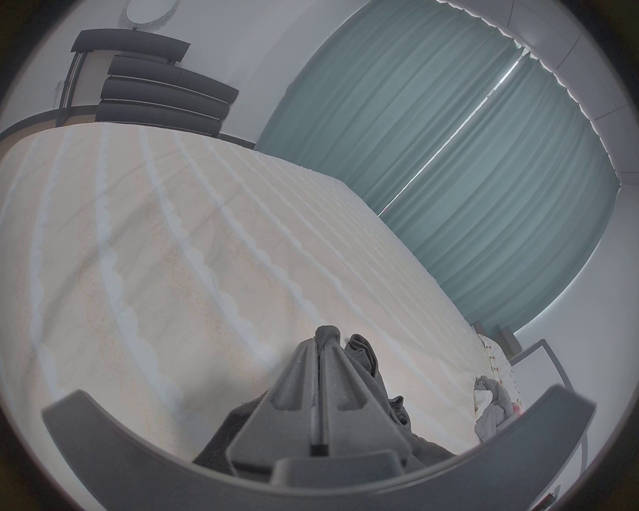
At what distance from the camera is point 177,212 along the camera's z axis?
16.4 cm

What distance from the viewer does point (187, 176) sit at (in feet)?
0.69

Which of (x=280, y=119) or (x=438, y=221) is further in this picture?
(x=280, y=119)

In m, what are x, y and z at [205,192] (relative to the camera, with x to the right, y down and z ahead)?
(-0.167, -0.091, 0.215)

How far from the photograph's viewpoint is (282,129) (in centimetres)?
159.2

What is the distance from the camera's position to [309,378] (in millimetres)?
61

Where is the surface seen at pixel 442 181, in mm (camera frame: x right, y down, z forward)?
(921, -555, 1057)

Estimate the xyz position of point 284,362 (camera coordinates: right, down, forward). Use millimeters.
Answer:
(-32, 95, 136)

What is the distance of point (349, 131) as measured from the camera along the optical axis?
50.48 inches

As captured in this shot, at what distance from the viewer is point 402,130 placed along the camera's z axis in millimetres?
1085

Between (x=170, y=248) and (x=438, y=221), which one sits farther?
(x=438, y=221)

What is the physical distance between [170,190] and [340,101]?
1.71 meters

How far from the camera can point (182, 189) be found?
19.0 centimetres

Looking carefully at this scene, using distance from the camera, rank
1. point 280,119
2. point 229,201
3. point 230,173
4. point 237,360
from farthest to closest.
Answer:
point 280,119 → point 230,173 → point 229,201 → point 237,360

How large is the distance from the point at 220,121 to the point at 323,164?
115.2 cm

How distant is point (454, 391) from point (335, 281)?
0.39 metres

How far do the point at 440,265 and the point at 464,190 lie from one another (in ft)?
2.02

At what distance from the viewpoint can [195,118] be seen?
1.09 metres

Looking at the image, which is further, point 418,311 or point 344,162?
point 344,162

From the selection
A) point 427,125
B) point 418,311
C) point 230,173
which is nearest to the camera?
point 230,173

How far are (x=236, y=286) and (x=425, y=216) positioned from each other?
1407mm

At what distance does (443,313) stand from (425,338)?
0.34m

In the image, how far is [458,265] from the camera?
45.31 inches
